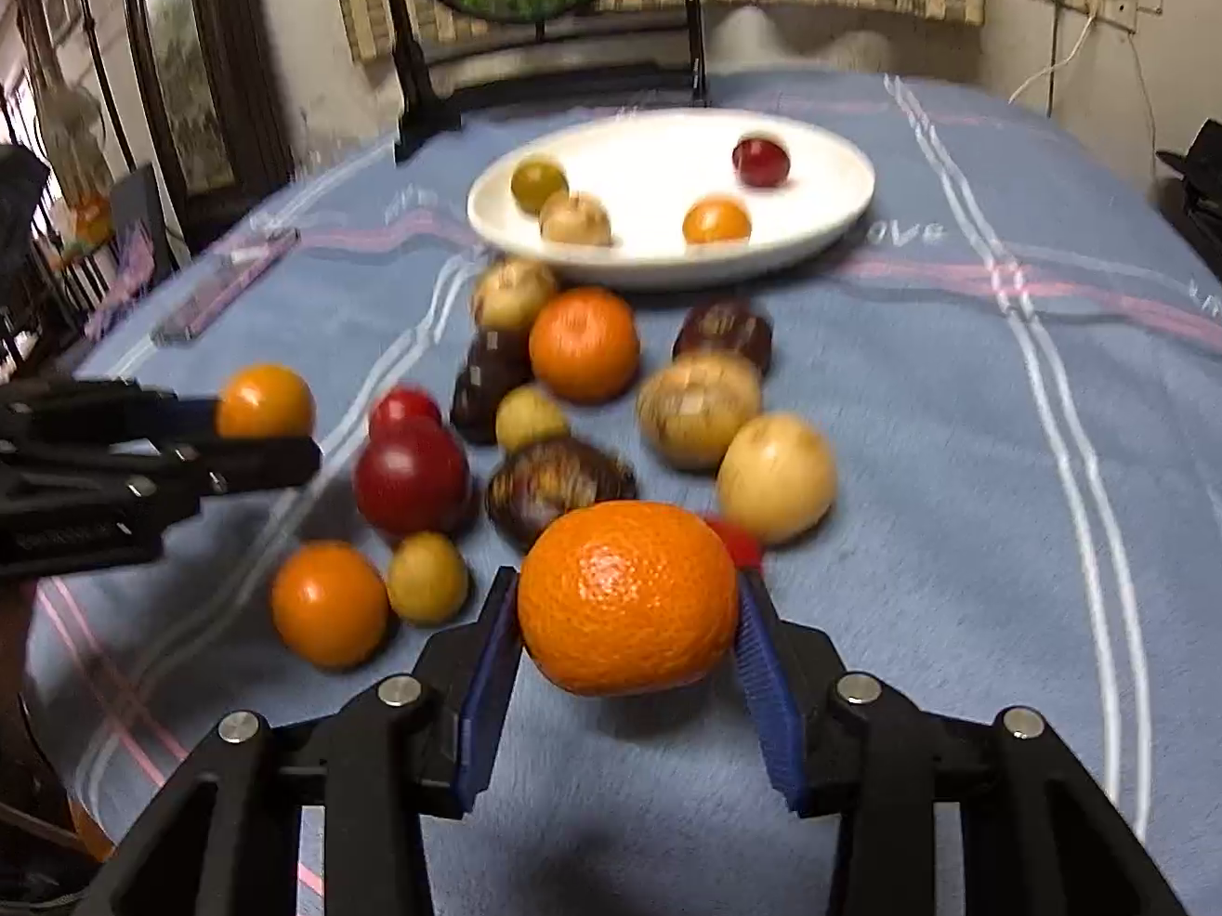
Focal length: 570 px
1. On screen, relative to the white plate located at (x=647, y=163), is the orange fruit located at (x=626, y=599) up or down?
Down
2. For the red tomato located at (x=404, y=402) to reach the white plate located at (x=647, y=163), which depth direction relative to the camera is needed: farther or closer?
Farther
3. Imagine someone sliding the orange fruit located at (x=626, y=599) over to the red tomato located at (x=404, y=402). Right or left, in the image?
Left
